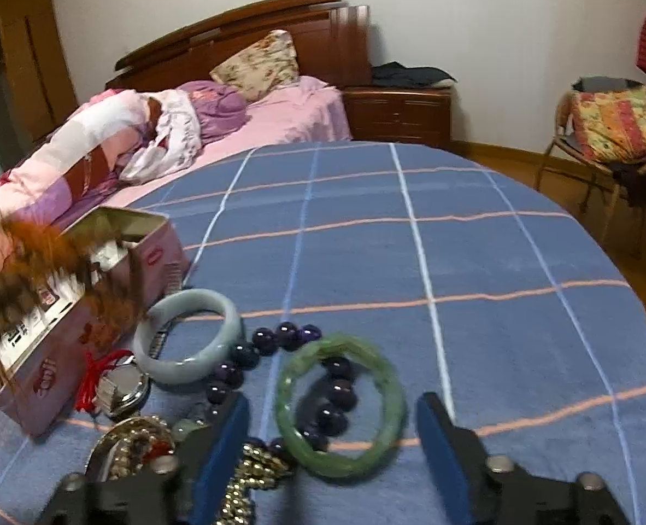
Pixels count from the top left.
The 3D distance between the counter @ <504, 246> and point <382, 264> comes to 0.095 meters.
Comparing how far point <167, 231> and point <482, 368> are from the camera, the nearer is point <482, 368>.
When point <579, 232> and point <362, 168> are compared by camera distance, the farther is point <362, 168>.
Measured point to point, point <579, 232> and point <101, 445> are 0.375 meters apart.
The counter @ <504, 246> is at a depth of 0.224 meters.
